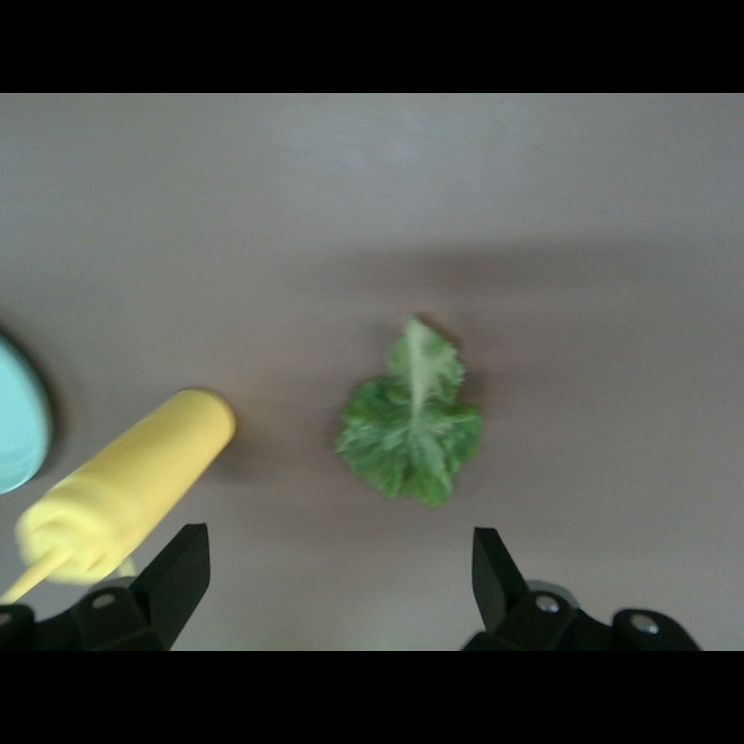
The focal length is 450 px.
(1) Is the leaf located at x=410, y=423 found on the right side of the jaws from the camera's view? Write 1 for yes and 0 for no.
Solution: 1
